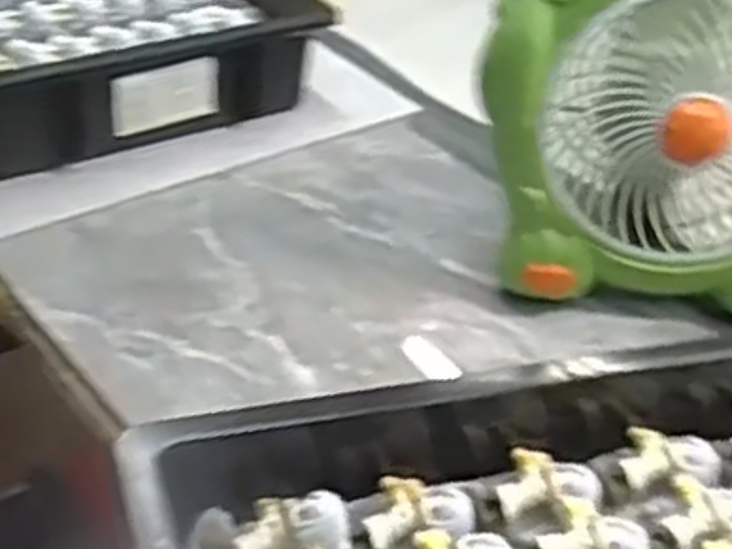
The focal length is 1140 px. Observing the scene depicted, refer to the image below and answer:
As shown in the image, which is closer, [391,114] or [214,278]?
[214,278]

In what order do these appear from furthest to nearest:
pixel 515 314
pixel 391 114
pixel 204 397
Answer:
pixel 391 114, pixel 515 314, pixel 204 397

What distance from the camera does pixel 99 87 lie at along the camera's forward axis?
32.78 inches

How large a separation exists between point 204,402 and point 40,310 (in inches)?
5.12

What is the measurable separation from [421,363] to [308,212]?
17.6cm

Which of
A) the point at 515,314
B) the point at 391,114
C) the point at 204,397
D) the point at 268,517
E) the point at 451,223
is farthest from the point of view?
the point at 391,114

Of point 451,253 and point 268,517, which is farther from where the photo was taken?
point 451,253

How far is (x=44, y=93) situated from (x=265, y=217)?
7.20 inches

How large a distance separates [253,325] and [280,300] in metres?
0.030

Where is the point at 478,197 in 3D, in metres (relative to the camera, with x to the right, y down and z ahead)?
(0.083, -0.058, 0.848)

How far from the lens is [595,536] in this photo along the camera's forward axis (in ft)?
1.726

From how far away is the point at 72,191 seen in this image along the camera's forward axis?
0.828 m

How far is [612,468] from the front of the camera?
22.64 inches

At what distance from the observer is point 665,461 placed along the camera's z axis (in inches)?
22.43

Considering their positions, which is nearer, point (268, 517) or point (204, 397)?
point (268, 517)

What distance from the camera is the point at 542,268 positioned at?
0.731 m

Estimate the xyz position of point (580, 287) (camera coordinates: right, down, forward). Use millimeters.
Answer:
(138, 8, 740)

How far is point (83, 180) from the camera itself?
83.9cm

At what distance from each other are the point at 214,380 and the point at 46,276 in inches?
5.56

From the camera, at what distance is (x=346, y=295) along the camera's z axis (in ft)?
2.452

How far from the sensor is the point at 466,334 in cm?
72.2

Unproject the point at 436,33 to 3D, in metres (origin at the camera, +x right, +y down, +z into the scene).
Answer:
(0.067, -0.229, 1.076)

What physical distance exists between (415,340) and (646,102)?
0.664ft
